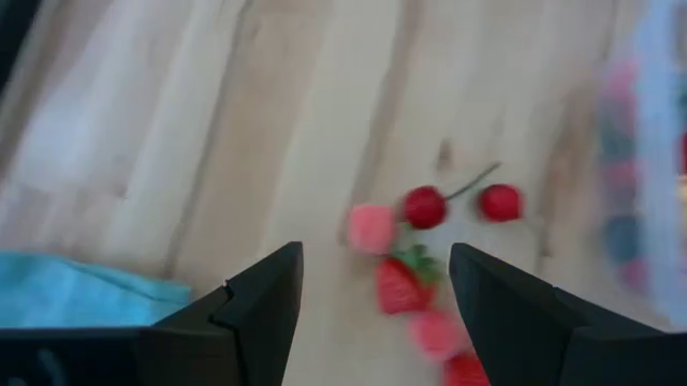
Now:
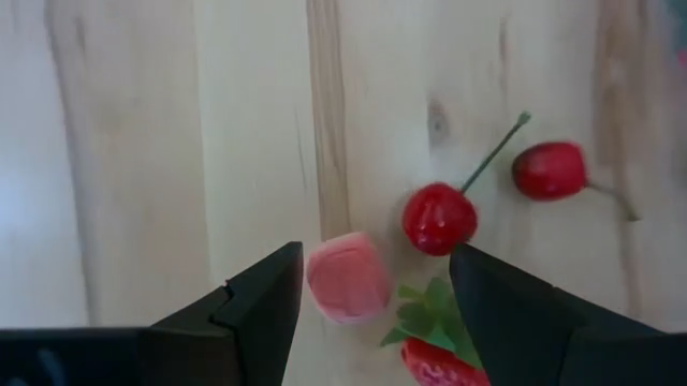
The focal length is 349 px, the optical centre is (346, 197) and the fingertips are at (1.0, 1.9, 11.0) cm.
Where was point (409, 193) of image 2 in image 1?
[413, 189]
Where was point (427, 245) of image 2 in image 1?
[414, 218]
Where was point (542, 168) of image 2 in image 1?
[494, 199]
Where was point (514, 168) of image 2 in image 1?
[479, 194]
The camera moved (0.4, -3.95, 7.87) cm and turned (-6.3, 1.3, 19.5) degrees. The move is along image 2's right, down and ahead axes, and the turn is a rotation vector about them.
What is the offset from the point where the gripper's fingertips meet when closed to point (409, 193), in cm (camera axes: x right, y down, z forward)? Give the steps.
In image 1: (413, 189)
Lens distortion: small
With the camera's turn undone = (413, 189) rotated by (6.3, -1.3, -19.5) degrees = (393, 130)
Disparity in y = 130 - 193 = -63 px
Pixels from centre = 130 - 197 = -67 px
Depth = (focal length * move down - pixels from centre * move ahead) / disparity = (349 * (-3.95) - (-67) * 7.87) / (-63) = (-1378.55 - (-527.29)) / (-63) = -851.26 / (-63) = 13.5 cm
Right of the camera = (x - centre x) * depth / focal length = (409 - 346) * 13.5 / 349 = 2.4 cm
Down from the camera = (y - centre y) * depth / focal length = (193 - 197) * 13.5 / 349 = -0.2 cm
From the fingertips = (right, down, depth) - fingertips = (2.4, -0.2, 13.5) - (1.0, 1.9, 11.0) = (1.4, -2.1, 2.5) cm
Between the fingers? no
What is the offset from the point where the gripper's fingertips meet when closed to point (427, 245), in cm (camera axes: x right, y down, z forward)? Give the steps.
In image 1: (414, 218)
Lens distortion: small
With the camera's turn undone = (414, 218) rotated by (6.3, -1.3, -19.5) degrees = (403, 158)
Disparity in y = 158 - 245 = -87 px
Pixels from centre = 158 - 197 = -39 px
Depth = (focal length * move down - pixels from centre * move ahead) / disparity = (349 * (-3.95) - (-39) * 7.87) / (-87) = (-1378.55 - (-306.93)) / (-87) = -1071.62 / (-87) = 12.3 cm
Right of the camera = (x - centre x) * depth / focal length = (427 - 346) * 12.3 / 349 = 2.9 cm
Down from the camera = (y - centre y) * depth / focal length = (245 - 197) * 12.3 / 349 = 1.7 cm
From the fingertips = (right, down, depth) - fingertips = (2.9, 1.7, 12.3) - (1.0, 1.9, 11.0) = (1.9, -0.2, 1.3) cm
Between the fingers? maybe
